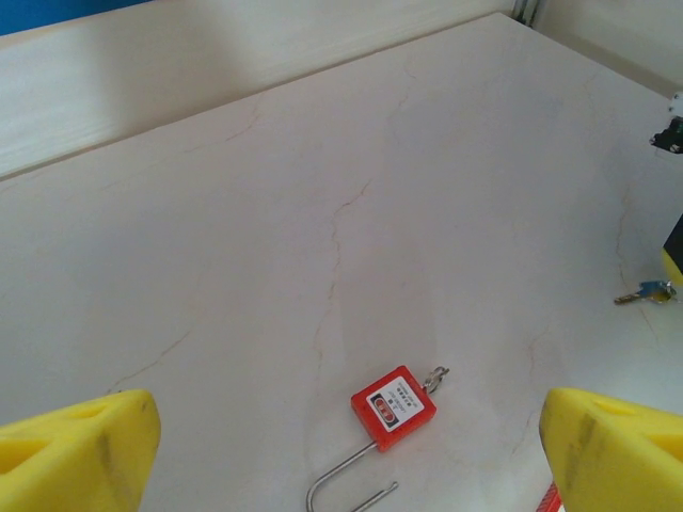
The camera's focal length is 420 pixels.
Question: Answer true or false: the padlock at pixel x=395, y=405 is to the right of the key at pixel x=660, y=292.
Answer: false

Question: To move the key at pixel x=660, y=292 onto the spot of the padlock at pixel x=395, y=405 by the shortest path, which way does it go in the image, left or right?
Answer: left

